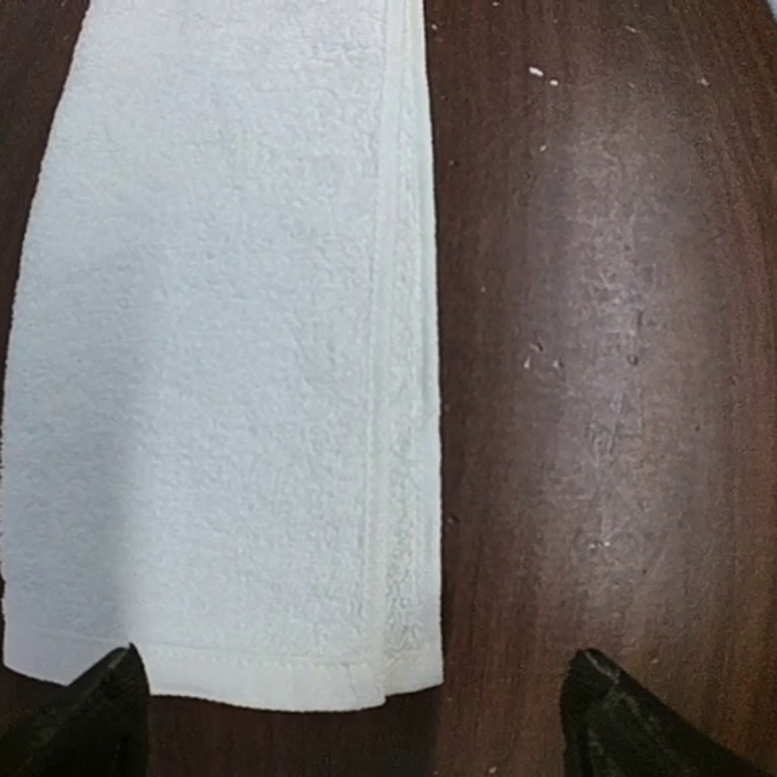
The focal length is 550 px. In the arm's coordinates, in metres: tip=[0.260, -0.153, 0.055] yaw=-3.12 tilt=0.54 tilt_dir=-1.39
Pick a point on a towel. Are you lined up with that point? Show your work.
Towel: at (222, 421)
Going straight down, the gripper lands at: (371, 621)
Error right in the picture ≈ -0.041 m
Error up in the picture ≈ 0.054 m
Picture right, in the arm's axes = (cos(yaw), sin(yaw)) = (cos(-3.12), sin(-3.12)) = (-1.000, -0.022)
Picture up, in the arm's axes = (-sin(yaw), cos(yaw)) = (0.022, -1.000)
Move = error right × picture right + error up × picture up = -0.041 × (-1.000, -0.022) + 0.054 × (0.022, -1.000) = (0.042, -0.053) m
Goal = tip + move = (0.260, -0.153) + (0.042, -0.053) = (0.302, -0.206) m
Distance to move = √(0.042² + (-0.053)²) = 0.068 m
Lined up (within 0.02 m)? 0.068 ≥ 0.02, so no
